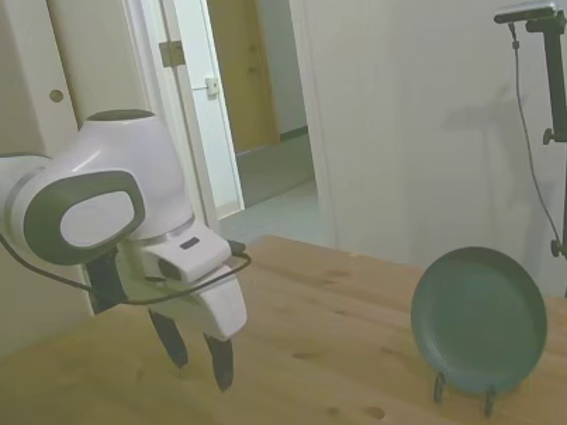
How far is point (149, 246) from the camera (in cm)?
59.0
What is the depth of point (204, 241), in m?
0.609
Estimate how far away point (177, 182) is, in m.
0.598
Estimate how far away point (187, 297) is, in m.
0.617
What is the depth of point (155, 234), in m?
0.589
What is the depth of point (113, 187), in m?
0.527
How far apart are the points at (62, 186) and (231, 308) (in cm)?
21.3
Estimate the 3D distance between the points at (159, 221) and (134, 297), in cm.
16.7
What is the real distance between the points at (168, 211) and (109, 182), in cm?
8.1
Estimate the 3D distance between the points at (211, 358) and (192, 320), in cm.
5.7
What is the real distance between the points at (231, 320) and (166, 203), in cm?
14.4
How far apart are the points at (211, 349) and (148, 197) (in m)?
0.197
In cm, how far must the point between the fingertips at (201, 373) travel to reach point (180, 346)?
4.7
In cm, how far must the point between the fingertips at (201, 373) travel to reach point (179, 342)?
5.1
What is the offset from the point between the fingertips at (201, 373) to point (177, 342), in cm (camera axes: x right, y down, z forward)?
-3.5, -3.5, 1.4
